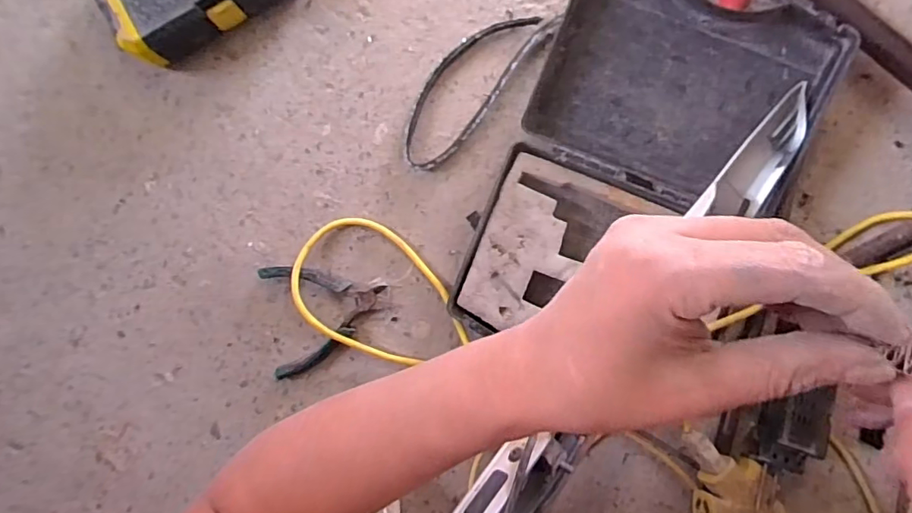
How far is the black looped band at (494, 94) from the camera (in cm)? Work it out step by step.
Edges: (533, 16), (410, 165)
Real size across the line of sight: about 22.6 cm
Size in the image = sqrt((533 - 410)^2 + (165 - 16)^2) = 193 px
Focal length: about 530 px
Distance = focal length * real size / size in the image = 530 * 22.6 / 193 = 62.1 cm
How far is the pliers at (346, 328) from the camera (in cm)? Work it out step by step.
Edges: (275, 378), (387, 283)
Real size across the line of sight: about 17.5 cm
Size in the image = sqrt((387 - 275)^2 + (378 - 283)^2) = 147 px
Distance = focal length * real size / size in the image = 530 * 17.5 / 147 = 63.1 cm
